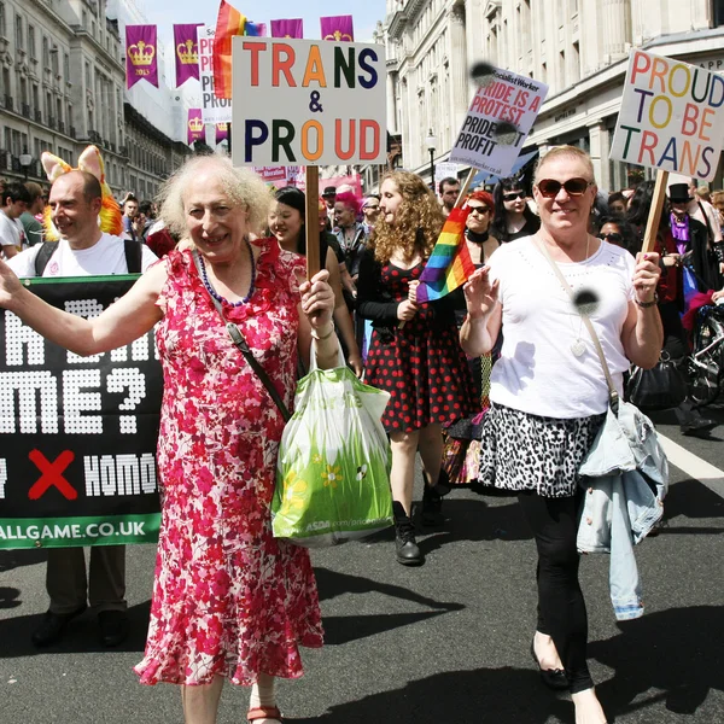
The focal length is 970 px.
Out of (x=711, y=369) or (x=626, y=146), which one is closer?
(x=626, y=146)

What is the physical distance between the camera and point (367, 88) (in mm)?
3488

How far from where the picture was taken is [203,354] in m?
2.95

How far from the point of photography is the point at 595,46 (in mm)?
31875

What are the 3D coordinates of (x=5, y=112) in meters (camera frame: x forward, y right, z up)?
(58.75, -21.55, 15.06)

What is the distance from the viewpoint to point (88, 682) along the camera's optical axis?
12.4 ft

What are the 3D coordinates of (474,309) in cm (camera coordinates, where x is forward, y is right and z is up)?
(346, 40, 19)

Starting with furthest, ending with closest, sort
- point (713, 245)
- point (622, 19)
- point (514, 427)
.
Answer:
point (622, 19)
point (713, 245)
point (514, 427)

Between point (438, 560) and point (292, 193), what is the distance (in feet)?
7.45

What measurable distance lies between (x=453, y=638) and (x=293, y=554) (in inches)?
48.0

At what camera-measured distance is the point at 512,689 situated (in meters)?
3.61

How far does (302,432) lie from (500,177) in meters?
3.64

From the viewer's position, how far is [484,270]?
336 centimetres

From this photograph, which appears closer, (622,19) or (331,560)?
(331,560)

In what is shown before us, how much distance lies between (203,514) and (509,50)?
4459cm

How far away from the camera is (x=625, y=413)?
336 cm

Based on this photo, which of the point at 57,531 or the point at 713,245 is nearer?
the point at 57,531

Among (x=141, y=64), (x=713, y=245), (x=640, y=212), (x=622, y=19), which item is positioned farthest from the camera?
(x=622, y=19)

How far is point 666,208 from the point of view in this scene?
8453mm

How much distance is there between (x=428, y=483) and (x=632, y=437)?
2685 millimetres

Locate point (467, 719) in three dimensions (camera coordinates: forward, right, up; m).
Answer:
(3.40, 0.37, -1.25)

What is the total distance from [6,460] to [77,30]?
8219 centimetres

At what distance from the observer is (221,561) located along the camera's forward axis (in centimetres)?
297
